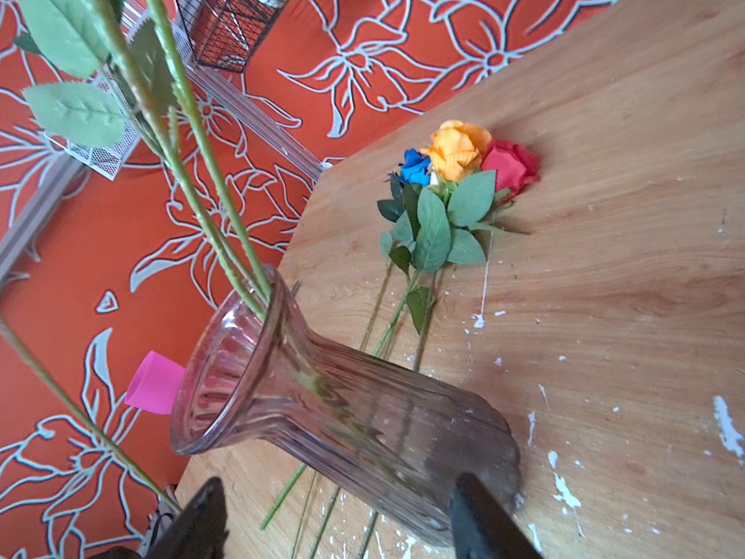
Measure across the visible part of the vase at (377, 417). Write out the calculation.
Actual size ≈ 22.3 cm
Edges: (194, 350), (518, 469)
Apparent size = √((518 − 194)² + (469 − 350)²) = 345 px
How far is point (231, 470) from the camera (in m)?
0.579
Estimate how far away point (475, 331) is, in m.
0.352
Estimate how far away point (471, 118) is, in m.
0.527
